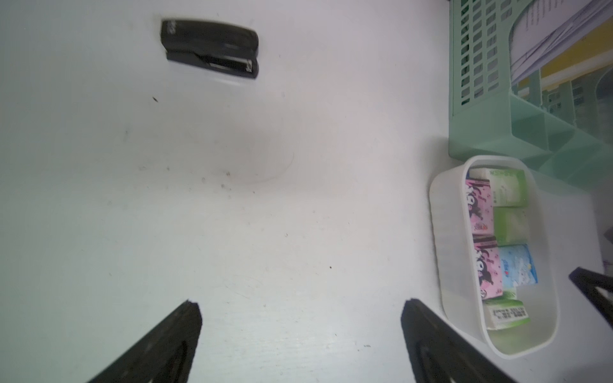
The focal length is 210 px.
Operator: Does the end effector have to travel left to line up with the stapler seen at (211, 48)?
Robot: Yes.
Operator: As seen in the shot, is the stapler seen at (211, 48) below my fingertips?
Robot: No.
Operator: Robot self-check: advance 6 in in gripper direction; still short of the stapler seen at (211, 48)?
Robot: Yes.
